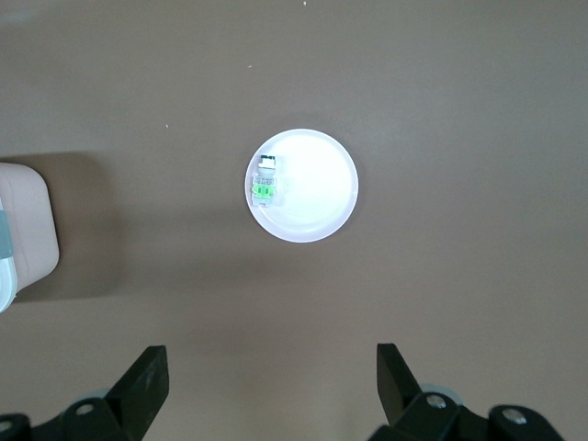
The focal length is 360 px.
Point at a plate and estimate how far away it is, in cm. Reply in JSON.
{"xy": [322, 207], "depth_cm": 59.6}
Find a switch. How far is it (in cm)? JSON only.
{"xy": [265, 183], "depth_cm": 56.9}
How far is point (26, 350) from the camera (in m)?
0.659
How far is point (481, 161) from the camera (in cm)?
58.3
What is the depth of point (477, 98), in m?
0.568
